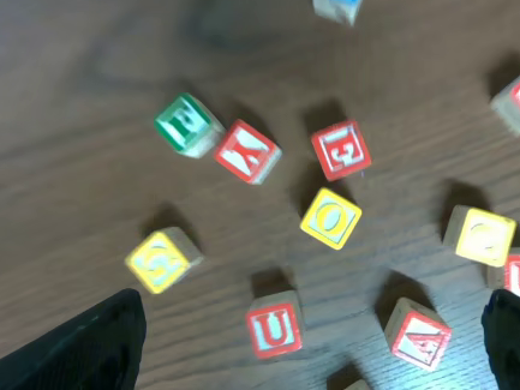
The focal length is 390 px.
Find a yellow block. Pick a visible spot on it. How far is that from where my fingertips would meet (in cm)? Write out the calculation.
Where the fingertips would meet: pixel (306, 312), depth ≈ 9.5 cm
Yellow block: pixel (156, 262), depth ≈ 24.8 cm
Forward = object depth - fingertip depth = 24.8 - 9.5 = 15.3 cm
Right of the fingertips ≈ -9.7 cm
Down from the fingertips ≈ 2.2 cm
Distance = √(forward² + right² + down²) = √(15.3² + (-9.7)² + 2.2²) = 18.2 cm
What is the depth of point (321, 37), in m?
0.280
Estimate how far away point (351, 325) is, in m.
0.272
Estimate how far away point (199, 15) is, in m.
0.285
